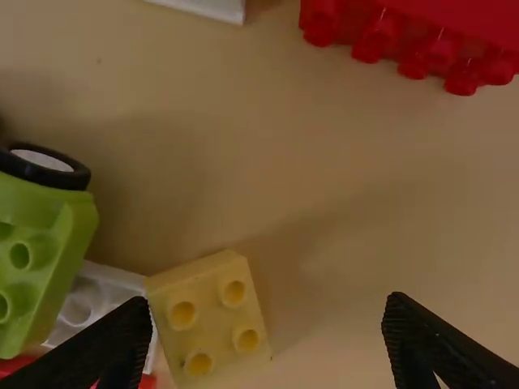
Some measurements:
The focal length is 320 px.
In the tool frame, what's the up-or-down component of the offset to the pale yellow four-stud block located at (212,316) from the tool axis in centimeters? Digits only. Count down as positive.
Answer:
+0.5
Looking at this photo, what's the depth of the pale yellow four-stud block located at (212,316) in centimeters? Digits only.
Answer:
9.9
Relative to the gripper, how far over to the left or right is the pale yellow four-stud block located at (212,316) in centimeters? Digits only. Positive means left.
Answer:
+1.8
